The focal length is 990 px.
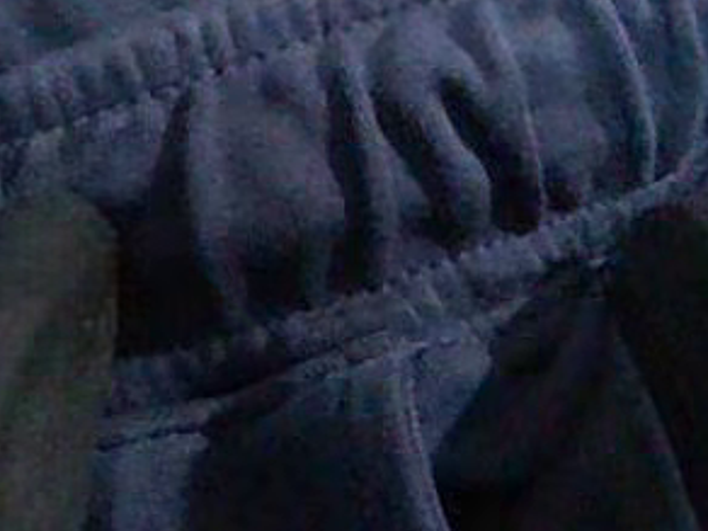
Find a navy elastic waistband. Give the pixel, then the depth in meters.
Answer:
(330, 59), 0.097 meters

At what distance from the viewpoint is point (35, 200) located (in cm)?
8.5

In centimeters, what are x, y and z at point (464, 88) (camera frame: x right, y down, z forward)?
(1.1, -1.8, 9.8)

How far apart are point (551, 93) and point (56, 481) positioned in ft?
0.200

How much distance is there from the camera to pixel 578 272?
10.7 centimetres

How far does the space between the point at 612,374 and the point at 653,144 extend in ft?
0.084

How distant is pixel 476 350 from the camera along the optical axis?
0.107 meters

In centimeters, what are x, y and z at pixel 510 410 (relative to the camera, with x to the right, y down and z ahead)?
(1.6, 1.5, 10.4)

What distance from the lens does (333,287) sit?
0.102 metres

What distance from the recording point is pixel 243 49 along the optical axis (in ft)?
0.313

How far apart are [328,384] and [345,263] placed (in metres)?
0.012

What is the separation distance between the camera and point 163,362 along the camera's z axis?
0.103m

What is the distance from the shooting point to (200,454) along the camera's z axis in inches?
4.08

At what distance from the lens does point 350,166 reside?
0.098 m

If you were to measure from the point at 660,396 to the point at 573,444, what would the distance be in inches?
0.44
